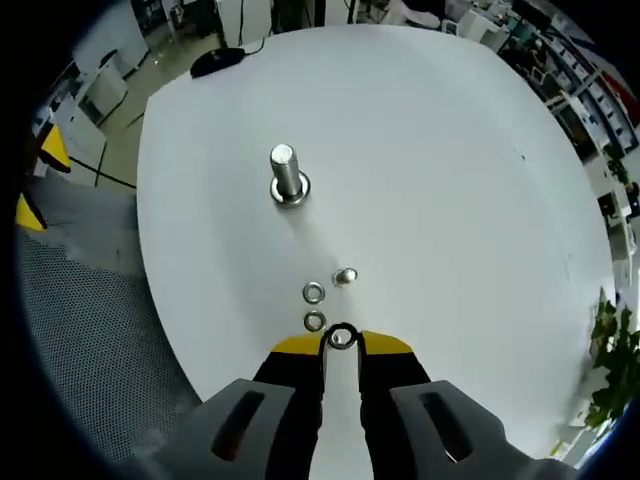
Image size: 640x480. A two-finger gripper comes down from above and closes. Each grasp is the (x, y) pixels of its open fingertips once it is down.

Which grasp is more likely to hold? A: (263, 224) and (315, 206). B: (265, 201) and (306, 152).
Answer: B

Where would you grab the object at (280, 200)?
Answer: [[262, 182], [311, 169]]

